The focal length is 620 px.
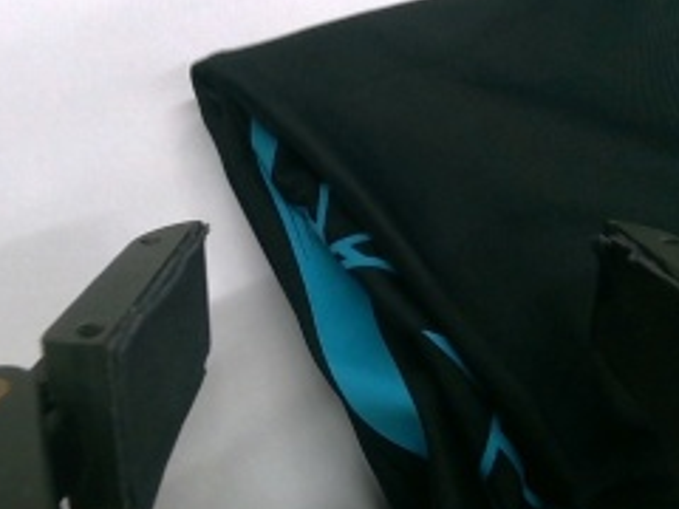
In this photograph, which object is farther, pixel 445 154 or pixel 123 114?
pixel 123 114

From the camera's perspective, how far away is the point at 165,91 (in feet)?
0.46

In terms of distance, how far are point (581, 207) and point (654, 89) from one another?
4.1 centimetres

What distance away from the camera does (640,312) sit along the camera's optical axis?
0.266ft

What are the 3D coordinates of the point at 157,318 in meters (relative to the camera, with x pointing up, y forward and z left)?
(-0.008, 0.076, 0.022)

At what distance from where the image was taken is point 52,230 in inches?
4.89

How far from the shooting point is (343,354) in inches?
4.25

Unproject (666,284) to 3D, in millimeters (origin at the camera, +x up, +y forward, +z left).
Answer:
(-4, 76, -40)

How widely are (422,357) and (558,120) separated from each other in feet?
0.19

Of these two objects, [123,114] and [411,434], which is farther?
[123,114]

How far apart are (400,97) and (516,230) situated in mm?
35

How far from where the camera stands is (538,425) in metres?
0.10

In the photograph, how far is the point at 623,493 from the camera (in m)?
0.09

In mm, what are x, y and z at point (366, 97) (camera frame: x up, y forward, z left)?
(31, 120, -5)

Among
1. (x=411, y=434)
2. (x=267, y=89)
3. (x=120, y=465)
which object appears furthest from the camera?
(x=267, y=89)

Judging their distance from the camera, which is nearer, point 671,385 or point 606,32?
point 671,385

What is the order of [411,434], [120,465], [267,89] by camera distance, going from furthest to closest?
[267,89], [411,434], [120,465]

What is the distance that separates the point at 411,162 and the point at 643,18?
7.8cm

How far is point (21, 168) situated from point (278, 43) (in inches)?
2.38

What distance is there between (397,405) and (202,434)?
0.04 meters

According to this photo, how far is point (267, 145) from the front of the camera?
0.12 m

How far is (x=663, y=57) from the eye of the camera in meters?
0.14

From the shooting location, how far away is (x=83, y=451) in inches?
2.61
